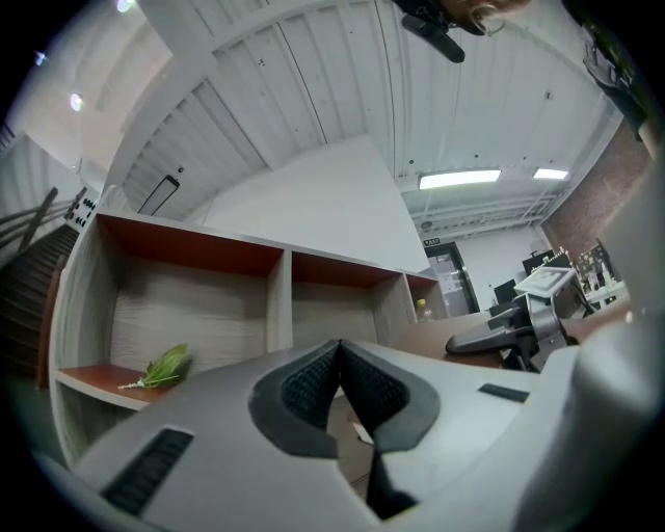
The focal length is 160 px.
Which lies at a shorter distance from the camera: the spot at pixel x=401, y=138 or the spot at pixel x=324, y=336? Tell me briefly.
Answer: the spot at pixel x=324, y=336
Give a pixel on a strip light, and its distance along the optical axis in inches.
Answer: x=457, y=178, 53.5 in
